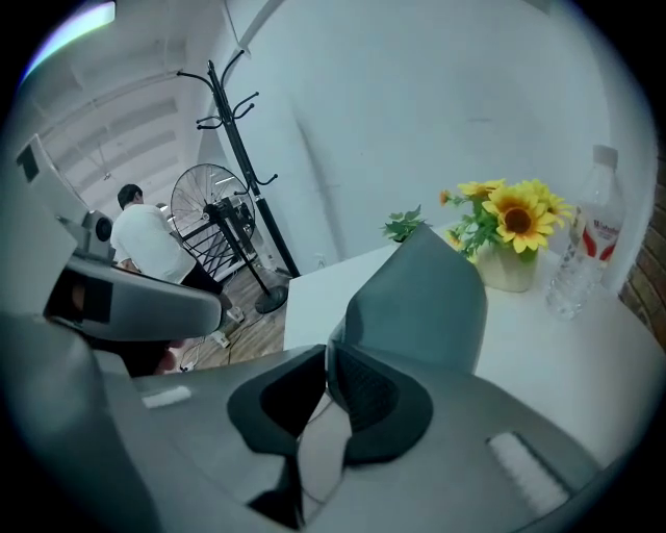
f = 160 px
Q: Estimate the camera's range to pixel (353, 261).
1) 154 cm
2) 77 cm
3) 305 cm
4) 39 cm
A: 4) 39 cm
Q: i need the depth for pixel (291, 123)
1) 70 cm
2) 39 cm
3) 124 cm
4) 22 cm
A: 1) 70 cm
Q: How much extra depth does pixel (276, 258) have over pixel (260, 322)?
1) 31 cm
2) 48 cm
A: 2) 48 cm
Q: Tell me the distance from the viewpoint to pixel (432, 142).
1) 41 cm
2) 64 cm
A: 1) 41 cm
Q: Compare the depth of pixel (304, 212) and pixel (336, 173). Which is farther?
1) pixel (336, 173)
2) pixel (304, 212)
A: 2) pixel (304, 212)
